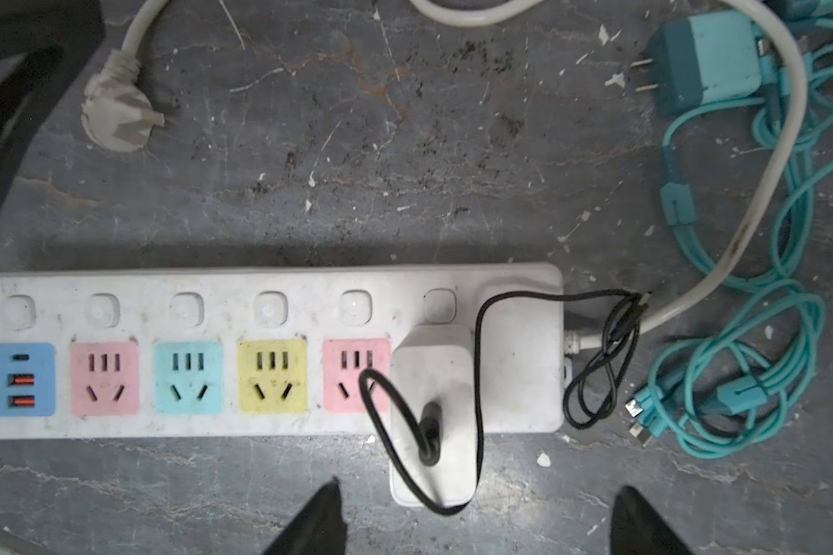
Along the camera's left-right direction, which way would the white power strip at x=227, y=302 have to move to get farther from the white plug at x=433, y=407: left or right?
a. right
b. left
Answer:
b.
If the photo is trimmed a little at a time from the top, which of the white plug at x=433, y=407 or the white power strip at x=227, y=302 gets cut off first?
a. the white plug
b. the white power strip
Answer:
b.
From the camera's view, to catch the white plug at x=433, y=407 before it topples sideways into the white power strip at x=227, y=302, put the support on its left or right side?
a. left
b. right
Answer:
a.
